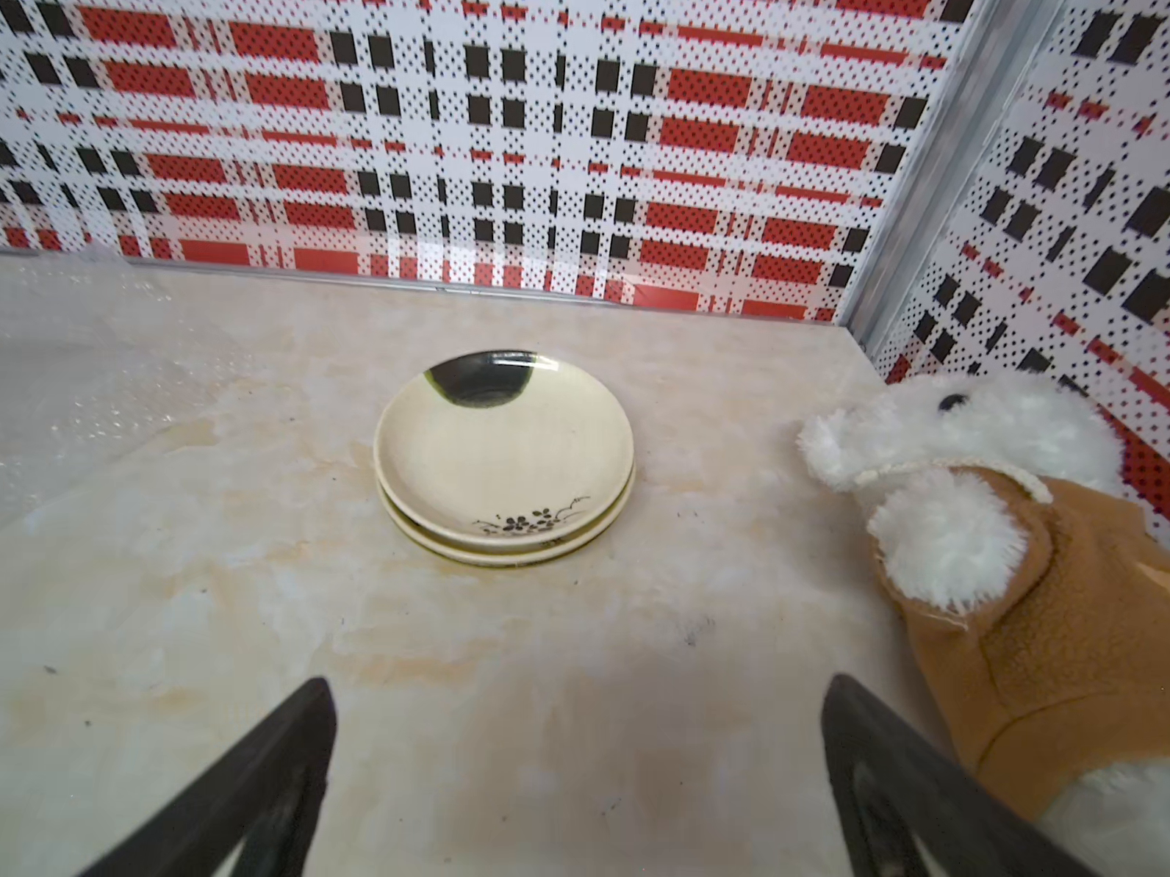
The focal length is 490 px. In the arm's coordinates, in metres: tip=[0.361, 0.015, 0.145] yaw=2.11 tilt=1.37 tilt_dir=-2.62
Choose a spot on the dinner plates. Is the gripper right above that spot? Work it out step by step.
Dinner plates: at (505, 452)
Spot straight below the gripper: below the image
Error right in the image: about -0.031 m
Error up in the image: about 0.199 m
Image right, in the arm's axes = (cos(yaw), sin(yaw)) = (cos(2.11), sin(2.11)) = (-0.513, 0.858)
Image up, in the arm's axes = (-sin(yaw), cos(yaw)) = (-0.858, -0.513)
Move = error right * image right + error up * image up = -0.031 * (-0.513, 0.858) + 0.199 * (-0.858, -0.513) = (-0.155, -0.129) m
Goal = tip + move = (0.361, 0.015) + (-0.155, -0.129) = (0.206, -0.114) m
Length of the move = sqrt((-0.155)^2 + (-0.129)^2) = 0.202 m
Lined up (within 0.02 m)? 0.202 >= 0.02, so no
